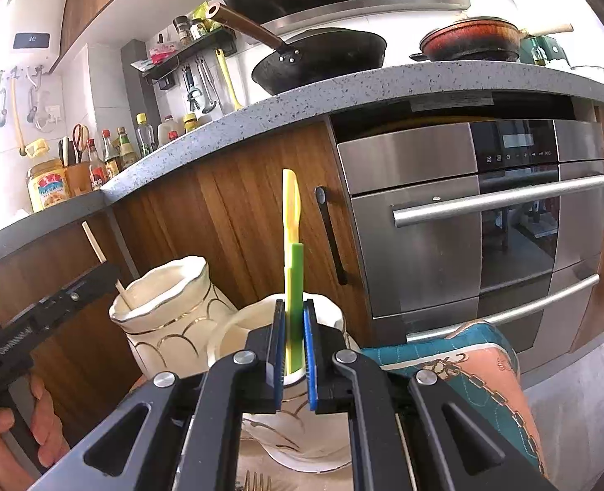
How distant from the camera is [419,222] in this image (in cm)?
29.9

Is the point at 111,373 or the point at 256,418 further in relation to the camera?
the point at 111,373

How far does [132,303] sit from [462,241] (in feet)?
1.368

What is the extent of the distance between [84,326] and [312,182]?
48.0 centimetres

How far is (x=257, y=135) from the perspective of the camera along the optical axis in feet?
1.034

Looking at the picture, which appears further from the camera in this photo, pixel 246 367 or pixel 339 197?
pixel 339 197

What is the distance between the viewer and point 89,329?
335 millimetres

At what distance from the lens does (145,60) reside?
0.694m

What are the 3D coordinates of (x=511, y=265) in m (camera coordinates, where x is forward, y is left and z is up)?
(0.332, -0.365, -0.034)

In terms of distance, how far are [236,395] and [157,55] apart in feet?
3.740

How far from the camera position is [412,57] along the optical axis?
0.559 m

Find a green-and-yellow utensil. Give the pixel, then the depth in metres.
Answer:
[293,273], 0.111 metres

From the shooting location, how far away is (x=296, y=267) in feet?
0.365

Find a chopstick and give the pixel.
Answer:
(92,240)

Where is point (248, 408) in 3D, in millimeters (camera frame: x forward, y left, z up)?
(65, 16, -50)

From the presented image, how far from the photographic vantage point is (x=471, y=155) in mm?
287

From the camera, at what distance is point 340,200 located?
13.79 inches

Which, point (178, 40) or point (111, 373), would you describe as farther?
point (178, 40)

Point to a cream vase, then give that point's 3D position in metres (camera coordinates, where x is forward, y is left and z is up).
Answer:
[316,423], at (0.107, -0.008, -0.090)

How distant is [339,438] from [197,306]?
0.120 meters
